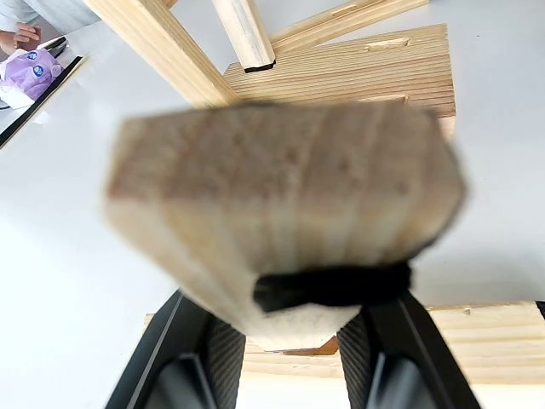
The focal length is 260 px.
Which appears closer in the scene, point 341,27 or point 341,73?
point 341,73

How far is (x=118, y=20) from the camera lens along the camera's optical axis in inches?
6.35

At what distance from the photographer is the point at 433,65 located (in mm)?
202

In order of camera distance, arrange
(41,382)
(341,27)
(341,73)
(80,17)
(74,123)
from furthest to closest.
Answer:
1. (80,17)
2. (74,123)
3. (341,27)
4. (341,73)
5. (41,382)

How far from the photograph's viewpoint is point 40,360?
0.623ft

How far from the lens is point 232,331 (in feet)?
0.24

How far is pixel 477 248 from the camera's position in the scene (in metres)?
0.14

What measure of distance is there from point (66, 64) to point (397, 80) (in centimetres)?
79.5

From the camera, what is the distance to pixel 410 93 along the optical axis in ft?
0.63

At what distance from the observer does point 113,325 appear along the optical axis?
0.19 metres

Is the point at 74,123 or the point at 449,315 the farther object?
the point at 74,123

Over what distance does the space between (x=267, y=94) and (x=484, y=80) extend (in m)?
0.18

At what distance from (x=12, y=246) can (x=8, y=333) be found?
123 millimetres

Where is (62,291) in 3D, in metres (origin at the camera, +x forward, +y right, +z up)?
(0.223, -0.189, -0.061)

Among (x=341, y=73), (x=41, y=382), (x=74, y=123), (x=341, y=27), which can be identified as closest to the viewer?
(x=41, y=382)

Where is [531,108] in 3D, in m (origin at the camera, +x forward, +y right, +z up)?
(0.183, 0.181, 0.081)

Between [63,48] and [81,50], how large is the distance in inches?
5.81

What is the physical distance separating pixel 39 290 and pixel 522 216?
373 millimetres

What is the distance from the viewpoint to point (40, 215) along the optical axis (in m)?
0.31

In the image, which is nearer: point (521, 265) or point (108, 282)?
point (521, 265)

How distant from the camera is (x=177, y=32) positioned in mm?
174

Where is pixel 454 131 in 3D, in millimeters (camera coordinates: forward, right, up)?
(191, 128, 66)
